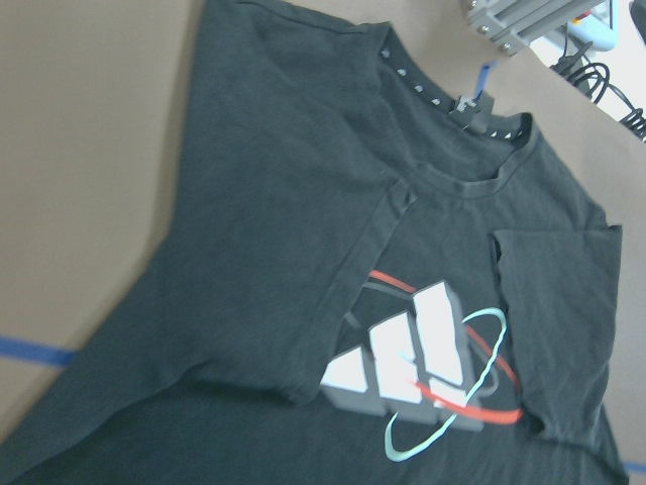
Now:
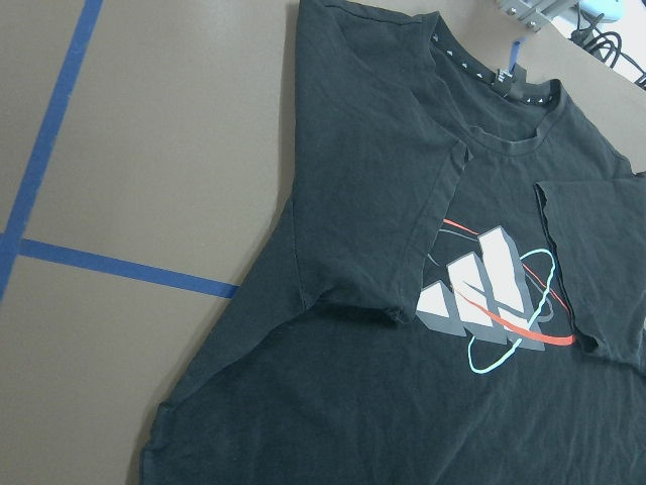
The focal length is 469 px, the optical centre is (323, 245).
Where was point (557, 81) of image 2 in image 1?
[529, 115]
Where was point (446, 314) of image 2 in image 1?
[363, 388]
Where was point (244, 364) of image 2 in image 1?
[70, 457]
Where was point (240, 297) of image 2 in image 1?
[74, 369]
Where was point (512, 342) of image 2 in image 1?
[443, 420]
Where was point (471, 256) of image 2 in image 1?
[403, 316]
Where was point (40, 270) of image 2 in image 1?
out of view
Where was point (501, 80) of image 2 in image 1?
[460, 109]
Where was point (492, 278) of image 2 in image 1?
[425, 343]
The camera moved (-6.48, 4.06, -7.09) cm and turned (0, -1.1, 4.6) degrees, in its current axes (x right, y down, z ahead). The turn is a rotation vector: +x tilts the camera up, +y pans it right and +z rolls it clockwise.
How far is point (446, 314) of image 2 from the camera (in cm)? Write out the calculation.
Match in image 1: (363, 388)
Lens distortion: small
Without the rotation = (363, 388) rotated by (0, 1.1, -4.6) degrees = (383, 384)
Parallax in y = 384 - 314 = 70 px
Pixels from centre = 384 - 245 = 139 px
Depth = (focal length * move down - pixels from centre * move ahead) / parallax = (469 * 4.06 - 139 * (-7.09)) / 70 = (1904.14 - (-985.51)) / 70 = 2889.65 / 70 = 41.3 cm
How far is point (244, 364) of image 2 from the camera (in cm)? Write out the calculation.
Match in image 1: (70, 457)
Lens distortion: small
Without the rotation = (70, 457) rotated by (0, 1.1, -4.6) degrees = (99, 474)
Parallax in x = 99 - 244 = -145 px
Pixels from centre = 99 - 323 = -224 px
Depth = (focal length * move right - pixels from centre * move ahead) / parallax = (469 * (-6.48) - (-224) * (-7.09)) / (-145) = (-3039.12 - 1588.16) / (-145) = -4627.28 / (-145) = 31.9 cm
